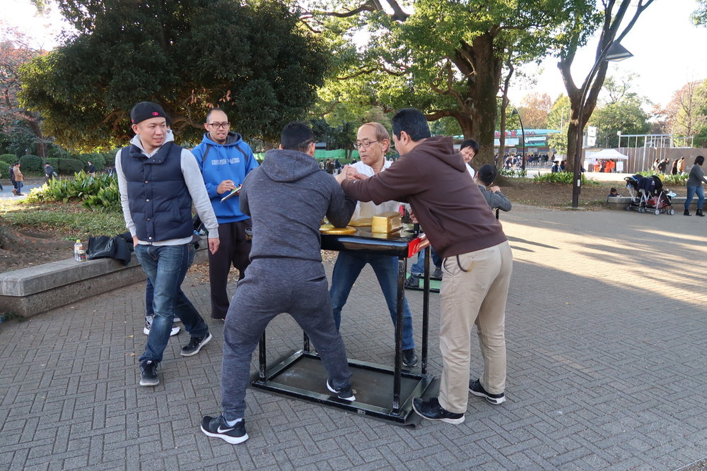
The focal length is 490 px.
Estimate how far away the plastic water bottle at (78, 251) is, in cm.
544.9
